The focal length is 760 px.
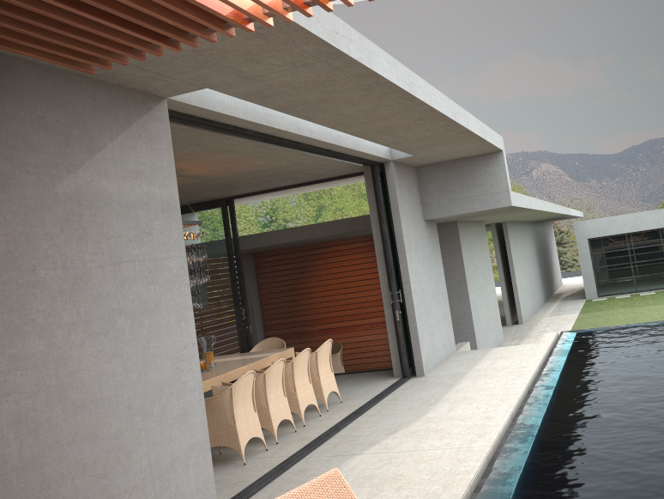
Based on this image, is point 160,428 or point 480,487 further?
point 480,487

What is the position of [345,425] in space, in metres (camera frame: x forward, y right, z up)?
(8.76, 0.16, -1.98)

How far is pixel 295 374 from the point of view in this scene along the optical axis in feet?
29.9

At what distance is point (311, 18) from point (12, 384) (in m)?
2.71

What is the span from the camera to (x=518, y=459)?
21.1 feet

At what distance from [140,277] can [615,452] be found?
13.1ft

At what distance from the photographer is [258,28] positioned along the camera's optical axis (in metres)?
4.46

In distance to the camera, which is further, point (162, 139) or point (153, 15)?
point (162, 139)

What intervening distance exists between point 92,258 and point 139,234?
533mm

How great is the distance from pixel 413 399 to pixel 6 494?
6.37 metres

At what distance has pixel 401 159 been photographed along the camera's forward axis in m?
11.5

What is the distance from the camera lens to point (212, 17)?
373 cm

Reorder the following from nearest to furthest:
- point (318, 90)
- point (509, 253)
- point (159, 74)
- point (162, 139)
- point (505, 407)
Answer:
point (159, 74) < point (162, 139) < point (318, 90) < point (505, 407) < point (509, 253)

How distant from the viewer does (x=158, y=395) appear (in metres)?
5.25

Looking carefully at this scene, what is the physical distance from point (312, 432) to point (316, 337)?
8.25 meters

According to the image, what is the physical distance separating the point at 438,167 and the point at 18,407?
9.46 meters

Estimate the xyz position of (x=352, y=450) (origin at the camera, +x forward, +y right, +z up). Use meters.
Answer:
(7.64, 0.20, -1.96)

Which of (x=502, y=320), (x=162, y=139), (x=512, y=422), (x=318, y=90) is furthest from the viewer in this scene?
(x=502, y=320)

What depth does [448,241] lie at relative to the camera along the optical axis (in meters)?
15.4

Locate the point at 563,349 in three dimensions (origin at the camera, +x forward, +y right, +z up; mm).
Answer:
(11863, 3616, -1563)

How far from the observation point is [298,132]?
8.17 m

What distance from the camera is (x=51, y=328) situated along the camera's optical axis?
439 centimetres

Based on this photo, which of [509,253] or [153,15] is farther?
[509,253]
